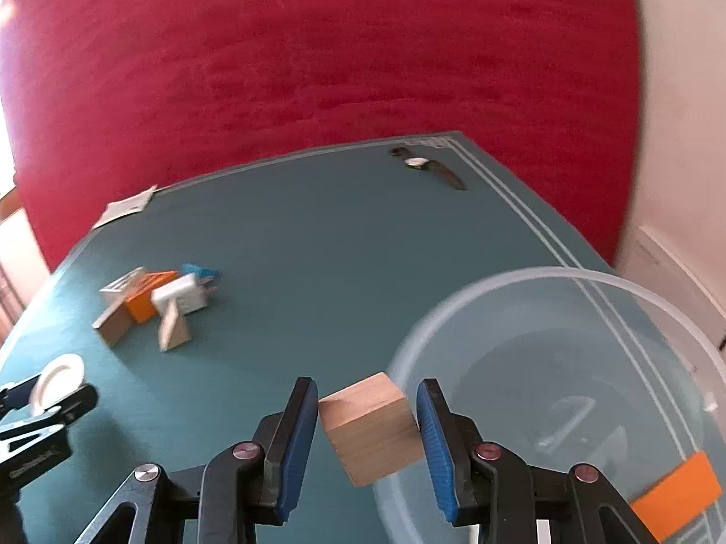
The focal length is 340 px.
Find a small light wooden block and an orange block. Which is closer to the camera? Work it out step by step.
Small light wooden block: pixel (368, 420), depth ~ 10.8 cm
Orange block: pixel (137, 301), depth ~ 26.6 cm
Comparison: 10.8 < 26.6
Closer to the camera: small light wooden block
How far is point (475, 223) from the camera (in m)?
0.332
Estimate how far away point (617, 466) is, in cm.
13.3
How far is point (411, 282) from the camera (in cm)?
27.3
